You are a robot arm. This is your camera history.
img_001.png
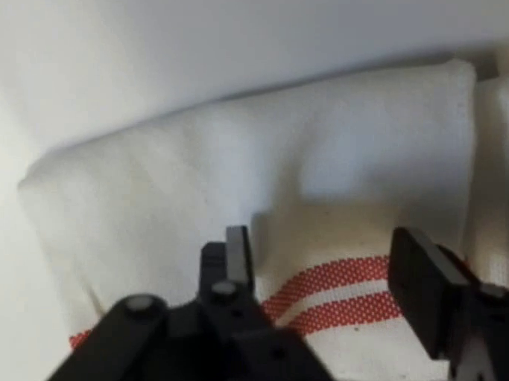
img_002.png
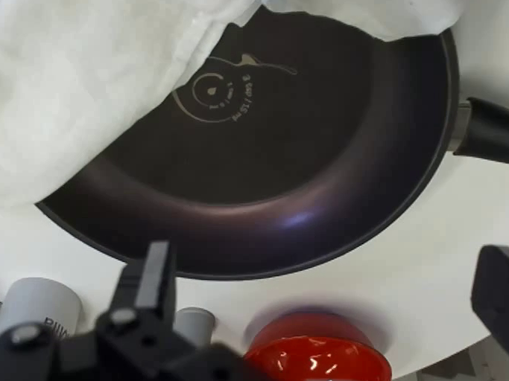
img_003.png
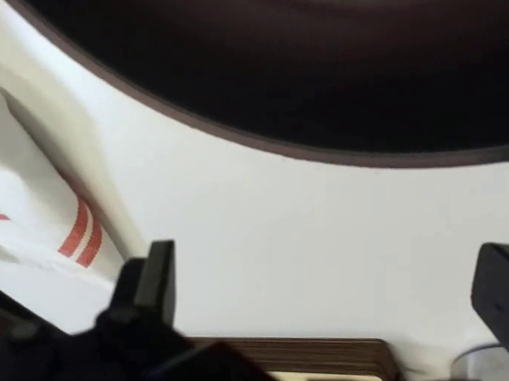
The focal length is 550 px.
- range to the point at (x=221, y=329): 0.45m
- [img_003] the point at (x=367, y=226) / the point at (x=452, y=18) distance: 0.14m
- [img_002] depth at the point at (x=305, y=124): 0.42m
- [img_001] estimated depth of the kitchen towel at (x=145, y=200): 0.18m
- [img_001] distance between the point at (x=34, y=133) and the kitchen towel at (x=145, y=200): 0.05m
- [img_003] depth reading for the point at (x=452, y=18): 0.20m
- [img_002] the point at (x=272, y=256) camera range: 0.47m
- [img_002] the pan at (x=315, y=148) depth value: 0.43m
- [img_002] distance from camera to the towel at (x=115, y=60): 0.36m
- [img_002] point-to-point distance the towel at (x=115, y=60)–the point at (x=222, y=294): 0.30m
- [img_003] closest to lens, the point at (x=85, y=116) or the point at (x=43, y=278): the point at (x=85, y=116)
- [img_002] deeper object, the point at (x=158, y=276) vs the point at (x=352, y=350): the point at (x=352, y=350)
